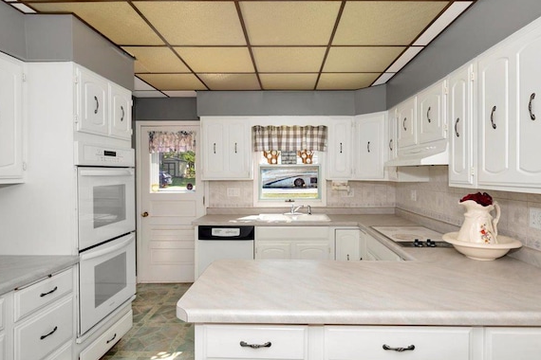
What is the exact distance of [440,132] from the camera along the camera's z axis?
2111mm

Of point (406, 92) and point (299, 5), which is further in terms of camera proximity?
point (406, 92)

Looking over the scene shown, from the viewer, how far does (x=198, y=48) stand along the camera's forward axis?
2.50 meters

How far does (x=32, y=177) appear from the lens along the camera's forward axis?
2.07 metres

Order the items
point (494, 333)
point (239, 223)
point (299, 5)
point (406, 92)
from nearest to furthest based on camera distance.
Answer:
1. point (494, 333)
2. point (299, 5)
3. point (406, 92)
4. point (239, 223)

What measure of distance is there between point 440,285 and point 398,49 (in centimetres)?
188

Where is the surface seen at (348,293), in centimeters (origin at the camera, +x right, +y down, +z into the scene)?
(34, 49, 135)

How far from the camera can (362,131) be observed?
3.64 meters

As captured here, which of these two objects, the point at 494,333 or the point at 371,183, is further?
the point at 371,183

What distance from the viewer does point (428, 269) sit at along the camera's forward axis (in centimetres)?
165

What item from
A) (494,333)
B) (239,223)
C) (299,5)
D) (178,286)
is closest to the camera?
(494,333)

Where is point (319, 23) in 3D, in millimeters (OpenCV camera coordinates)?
(322, -1028, 2037)

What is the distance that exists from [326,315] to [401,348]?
0.33 m

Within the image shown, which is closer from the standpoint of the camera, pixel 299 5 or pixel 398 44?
pixel 299 5

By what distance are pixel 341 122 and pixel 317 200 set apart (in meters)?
1.03

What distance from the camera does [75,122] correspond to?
2060mm

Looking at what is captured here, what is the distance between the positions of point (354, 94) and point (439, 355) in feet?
10.1

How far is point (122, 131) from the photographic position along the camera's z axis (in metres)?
2.61

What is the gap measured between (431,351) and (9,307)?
78.1 inches

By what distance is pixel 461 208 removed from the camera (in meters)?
2.40

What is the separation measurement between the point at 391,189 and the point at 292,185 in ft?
4.10

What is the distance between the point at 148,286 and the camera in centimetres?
418

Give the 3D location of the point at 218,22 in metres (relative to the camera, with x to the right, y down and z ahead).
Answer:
(-0.33, -1.03, 2.05)
